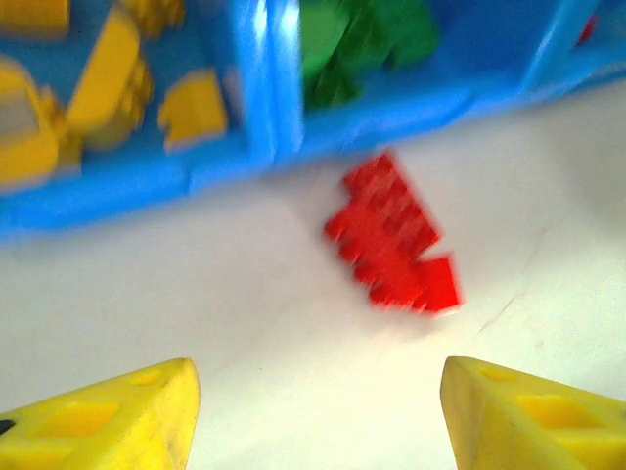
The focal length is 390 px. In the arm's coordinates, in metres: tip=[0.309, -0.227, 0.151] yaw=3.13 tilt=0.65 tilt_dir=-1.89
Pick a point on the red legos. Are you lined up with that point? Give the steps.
Red legos: at (396, 241)
Spot straight below the gripper: (266, 332)
Error right in the image ≈ 0.069 m
Error up in the image ≈ 0.050 m
Image right, in the arm's axes = (cos(yaw), sin(yaw)) = (cos(3.13), sin(3.13)) = (-1.000, 0.012)
Image up, in the arm's axes = (-sin(yaw), cos(yaw)) = (-0.012, -1.000)
Move = error right × image right + error up × image up = 0.069 × (-1.000, 0.012) + 0.050 × (-0.012, -1.000) = (-0.070, -0.049) m
Target = tip + move = (0.309, -0.227) + (-0.070, -0.049) = (0.239, -0.276) m
Distance to move = √((-0.070)² + (-0.049)²) = 0.085 m
Lined up (within 0.02 m)? 0.085 ≥ 0.02, so no
